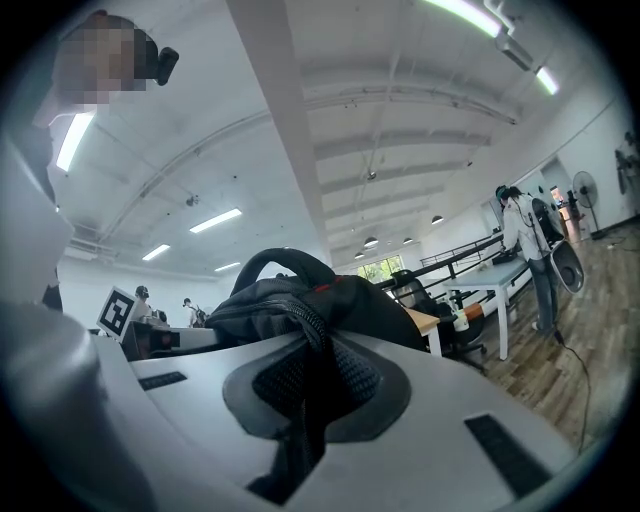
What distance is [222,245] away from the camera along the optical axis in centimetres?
530.3

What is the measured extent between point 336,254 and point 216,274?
233.38 inches

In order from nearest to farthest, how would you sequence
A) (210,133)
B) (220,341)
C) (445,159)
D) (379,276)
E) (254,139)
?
1. (220,341)
2. (210,133)
3. (254,139)
4. (445,159)
5. (379,276)

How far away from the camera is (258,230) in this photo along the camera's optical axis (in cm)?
520.3

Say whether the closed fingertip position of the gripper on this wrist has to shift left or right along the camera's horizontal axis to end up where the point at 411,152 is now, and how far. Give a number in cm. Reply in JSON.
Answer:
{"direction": "right", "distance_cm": 234.4}

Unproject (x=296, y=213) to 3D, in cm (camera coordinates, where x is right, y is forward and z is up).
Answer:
(-83.2, 489.8, 140.3)

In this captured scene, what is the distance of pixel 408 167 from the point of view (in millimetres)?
3769

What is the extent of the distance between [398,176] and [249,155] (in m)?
4.017

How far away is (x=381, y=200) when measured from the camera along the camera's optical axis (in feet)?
17.485

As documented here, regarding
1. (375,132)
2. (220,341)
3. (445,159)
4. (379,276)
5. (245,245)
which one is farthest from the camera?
(379,276)

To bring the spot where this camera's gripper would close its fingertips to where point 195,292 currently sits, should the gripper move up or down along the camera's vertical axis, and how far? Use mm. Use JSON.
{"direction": "down", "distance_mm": 1422}

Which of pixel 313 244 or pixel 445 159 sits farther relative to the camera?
pixel 313 244

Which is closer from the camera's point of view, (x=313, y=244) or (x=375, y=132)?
(x=375, y=132)

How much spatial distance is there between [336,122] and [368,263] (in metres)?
6.800

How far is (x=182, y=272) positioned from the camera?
440.1 cm

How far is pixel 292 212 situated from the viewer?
4.758m

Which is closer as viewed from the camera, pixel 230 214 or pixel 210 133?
pixel 210 133

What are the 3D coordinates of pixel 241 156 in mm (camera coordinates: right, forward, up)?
(-1443, 2258, 1791)

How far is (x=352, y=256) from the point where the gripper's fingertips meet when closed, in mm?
8054

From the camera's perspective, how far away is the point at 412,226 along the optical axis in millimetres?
7018

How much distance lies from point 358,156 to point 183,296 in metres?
7.203

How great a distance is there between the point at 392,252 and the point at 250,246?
7147mm

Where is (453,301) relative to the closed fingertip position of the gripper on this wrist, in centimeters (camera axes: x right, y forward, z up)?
(148.8, 123.5, -46.3)

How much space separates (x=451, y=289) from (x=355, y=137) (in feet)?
10.032

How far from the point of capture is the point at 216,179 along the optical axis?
99.05 inches

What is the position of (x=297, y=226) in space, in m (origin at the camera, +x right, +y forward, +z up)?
(-0.942, 5.833, 1.144)

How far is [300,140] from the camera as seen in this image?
0.936 metres
